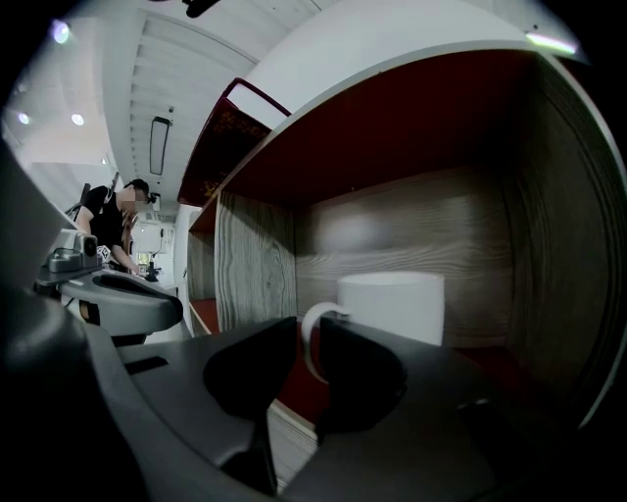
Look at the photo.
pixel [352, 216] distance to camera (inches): 7.8
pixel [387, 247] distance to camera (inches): 6.6
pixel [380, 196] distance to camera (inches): 6.8
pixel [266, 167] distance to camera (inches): 5.2
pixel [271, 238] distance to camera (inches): 8.8
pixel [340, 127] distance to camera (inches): 3.5
